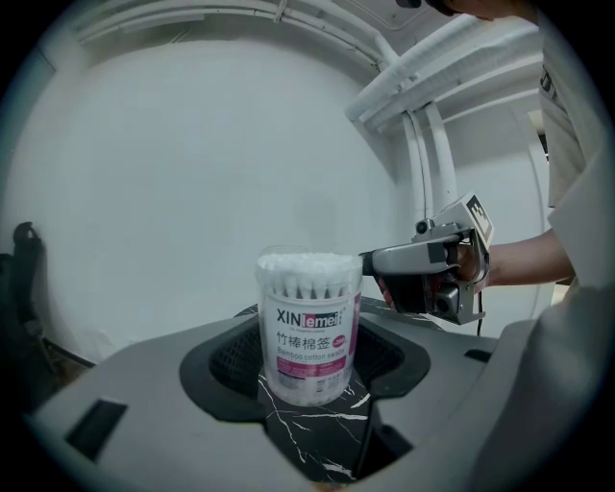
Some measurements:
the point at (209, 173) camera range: 25.0 inches
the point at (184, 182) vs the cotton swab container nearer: The cotton swab container
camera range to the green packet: Not visible
